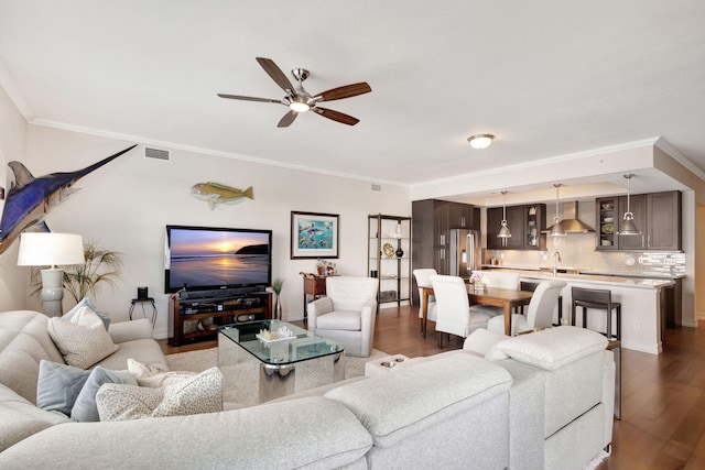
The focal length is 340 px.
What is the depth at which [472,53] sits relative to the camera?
2408 millimetres

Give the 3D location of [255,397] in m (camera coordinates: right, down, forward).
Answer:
(-0.83, 1.39, 2.93)

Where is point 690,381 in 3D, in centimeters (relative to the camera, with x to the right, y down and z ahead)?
(331, 144, 336)

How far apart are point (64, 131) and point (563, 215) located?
29.4ft

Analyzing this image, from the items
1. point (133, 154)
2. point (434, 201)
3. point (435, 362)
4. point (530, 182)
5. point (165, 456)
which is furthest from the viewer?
point (434, 201)

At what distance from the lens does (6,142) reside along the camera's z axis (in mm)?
3170

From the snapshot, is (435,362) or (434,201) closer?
(435,362)

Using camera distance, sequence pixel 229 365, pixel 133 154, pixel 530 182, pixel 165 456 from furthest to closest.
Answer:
pixel 530 182, pixel 133 154, pixel 229 365, pixel 165 456

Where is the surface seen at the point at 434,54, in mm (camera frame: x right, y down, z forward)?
(581, -1278, 2426)

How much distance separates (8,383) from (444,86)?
129 inches

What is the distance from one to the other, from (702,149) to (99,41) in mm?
6605

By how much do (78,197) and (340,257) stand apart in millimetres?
3940

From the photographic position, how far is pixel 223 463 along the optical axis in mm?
748

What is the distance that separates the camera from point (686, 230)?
222 inches

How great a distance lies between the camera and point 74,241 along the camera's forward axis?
3.03m

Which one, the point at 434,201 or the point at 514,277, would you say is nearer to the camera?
the point at 514,277

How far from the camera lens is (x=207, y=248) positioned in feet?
16.0

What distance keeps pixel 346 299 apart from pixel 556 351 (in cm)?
315

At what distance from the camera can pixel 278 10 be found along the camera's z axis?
2.01 m

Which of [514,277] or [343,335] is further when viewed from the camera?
[514,277]

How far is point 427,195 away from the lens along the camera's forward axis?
281 inches

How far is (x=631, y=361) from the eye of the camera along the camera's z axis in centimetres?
396

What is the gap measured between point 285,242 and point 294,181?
1.06 m
